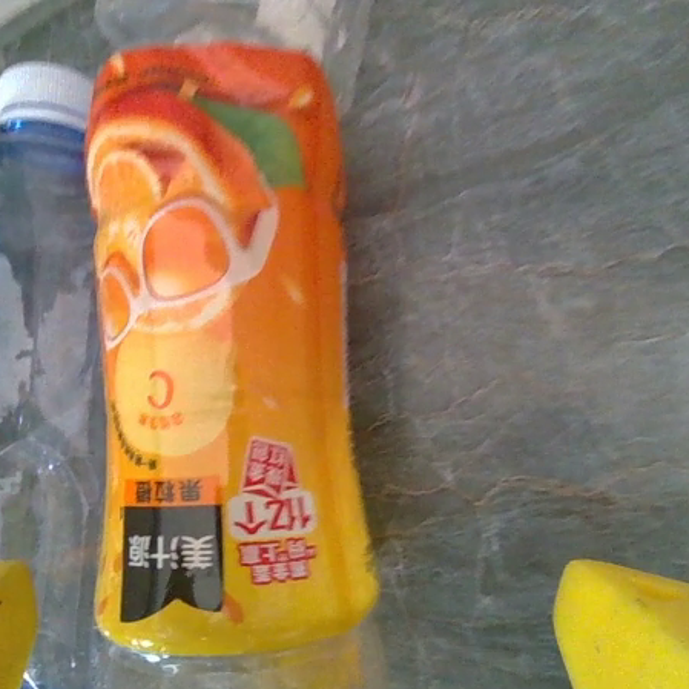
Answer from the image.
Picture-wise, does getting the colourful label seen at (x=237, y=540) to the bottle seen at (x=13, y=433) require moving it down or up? up
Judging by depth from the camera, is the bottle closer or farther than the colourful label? farther
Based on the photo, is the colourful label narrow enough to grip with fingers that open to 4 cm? no
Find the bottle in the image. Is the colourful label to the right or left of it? right
